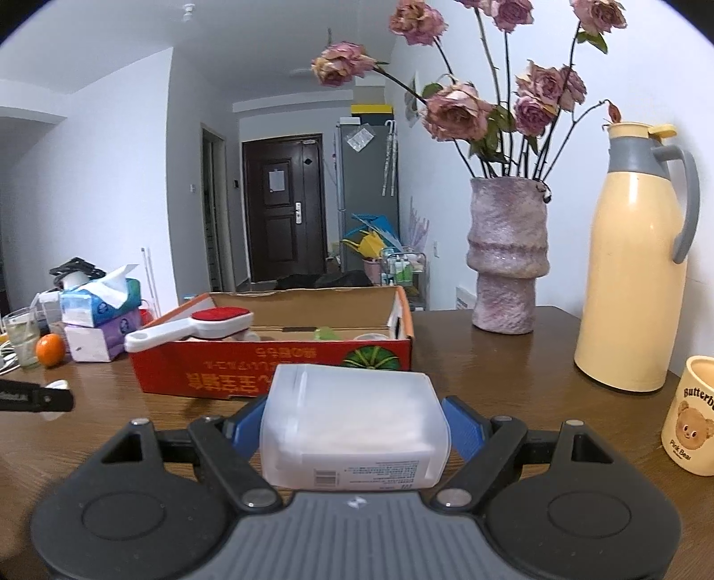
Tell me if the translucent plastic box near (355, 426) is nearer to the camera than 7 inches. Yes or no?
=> Yes
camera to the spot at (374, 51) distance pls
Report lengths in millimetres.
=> 2473 millimetres
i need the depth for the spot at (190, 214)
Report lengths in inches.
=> 113.2 inches
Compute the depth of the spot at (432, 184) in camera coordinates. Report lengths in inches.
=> 71.9 inches
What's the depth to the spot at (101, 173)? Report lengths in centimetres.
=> 215.8 centimetres
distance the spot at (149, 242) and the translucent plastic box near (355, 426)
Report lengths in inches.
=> 120.0 inches
